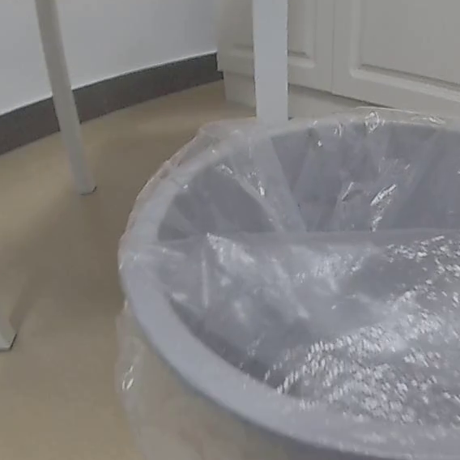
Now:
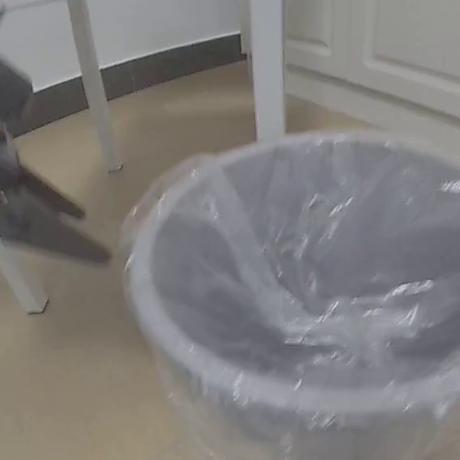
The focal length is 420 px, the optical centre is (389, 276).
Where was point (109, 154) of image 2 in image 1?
[81, 175]
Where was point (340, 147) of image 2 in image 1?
[375, 129]
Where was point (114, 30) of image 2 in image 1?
[84, 50]
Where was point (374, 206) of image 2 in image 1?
[417, 196]
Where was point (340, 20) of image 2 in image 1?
[323, 30]
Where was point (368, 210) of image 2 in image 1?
[410, 201]
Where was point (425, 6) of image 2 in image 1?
[414, 10]
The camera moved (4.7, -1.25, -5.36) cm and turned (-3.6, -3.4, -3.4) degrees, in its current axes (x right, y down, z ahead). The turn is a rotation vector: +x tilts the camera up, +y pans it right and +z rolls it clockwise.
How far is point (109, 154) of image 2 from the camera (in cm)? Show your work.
Match in image 1: (81, 175)
Lens distortion: too large to triangulate
Depth by eye ≈ 68.4 cm
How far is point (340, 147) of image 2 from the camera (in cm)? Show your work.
Match in image 1: (375, 129)
Lens distortion: small
Corrected for the turn = (375, 129) rotated by (3.6, 3.4, 3.4) degrees = (410, 99)
Disparity in x = 410 − 340 = 70 px
Pixels from centre = 410 − 389 = 21 px
Depth = (focal length × move right − pixels from centre × move ahead) / disparity = (420 × 4.7 − 21 × (-5.36)) / 70 = (1974 − (-112.56)) / 70 = 2086.56 / 70 = 29.8 cm
